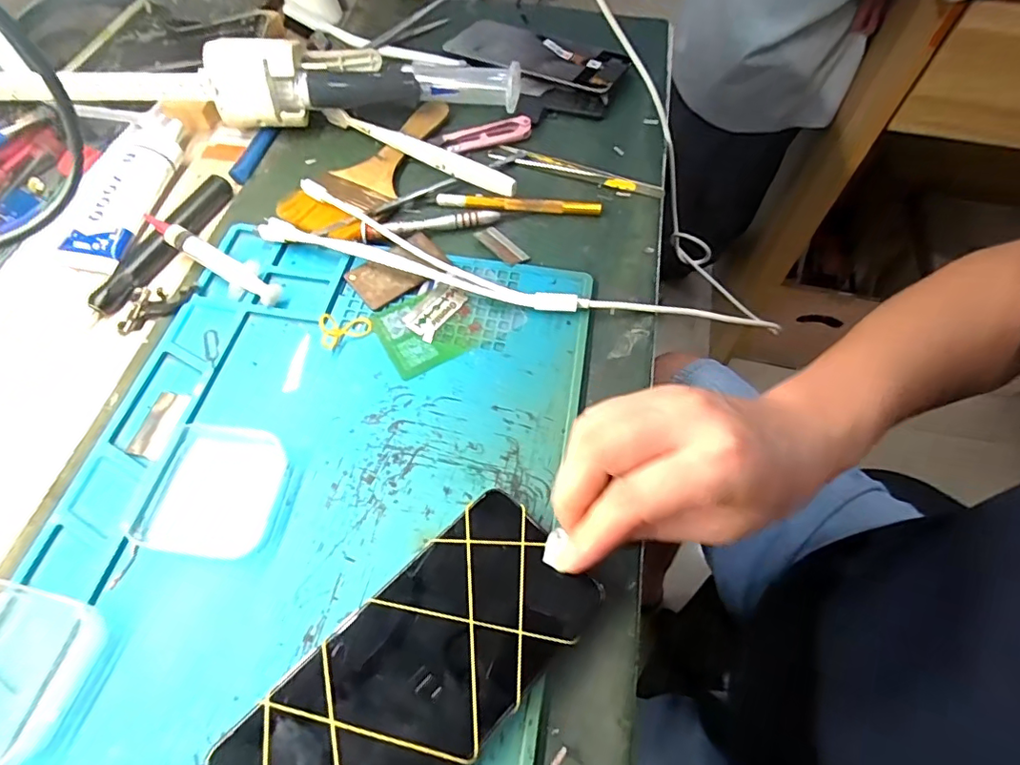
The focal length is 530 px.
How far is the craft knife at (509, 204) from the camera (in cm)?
37.5
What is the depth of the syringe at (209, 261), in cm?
33.9
